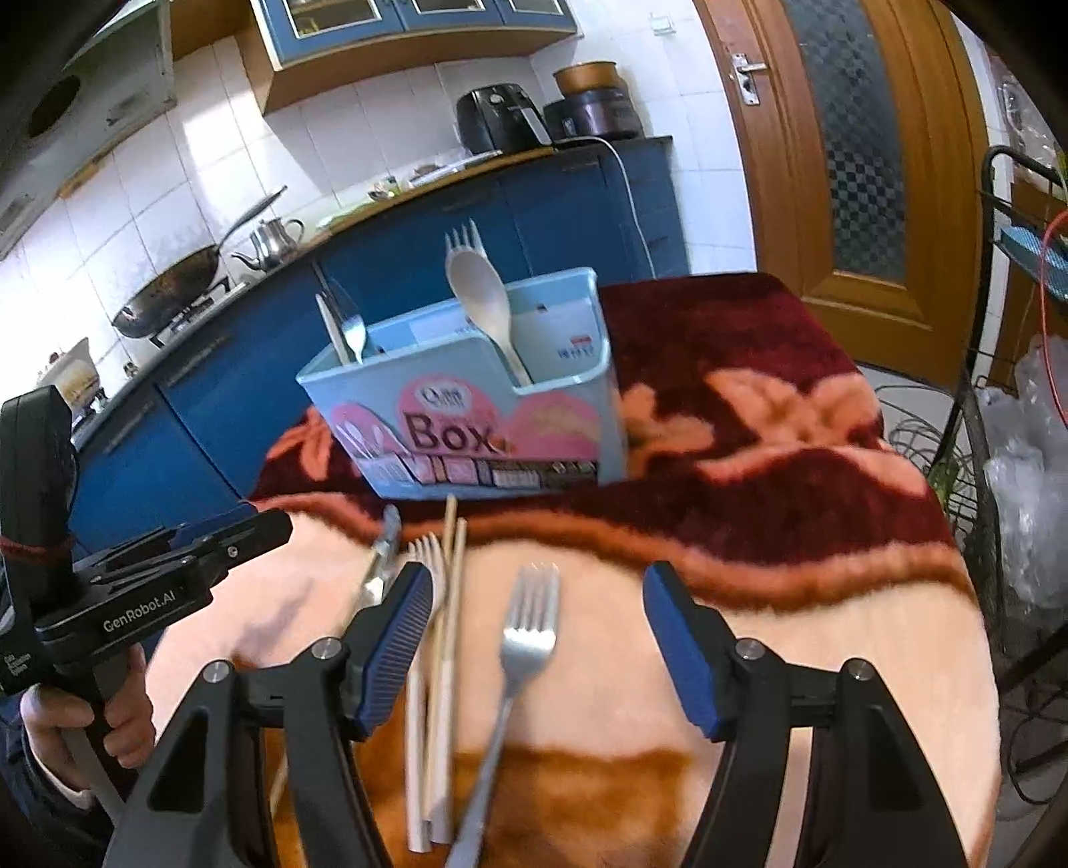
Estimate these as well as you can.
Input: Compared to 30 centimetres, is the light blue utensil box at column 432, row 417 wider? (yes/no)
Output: No
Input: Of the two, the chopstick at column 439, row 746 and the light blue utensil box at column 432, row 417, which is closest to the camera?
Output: chopstick
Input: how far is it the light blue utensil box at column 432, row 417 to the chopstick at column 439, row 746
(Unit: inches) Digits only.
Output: 6.5
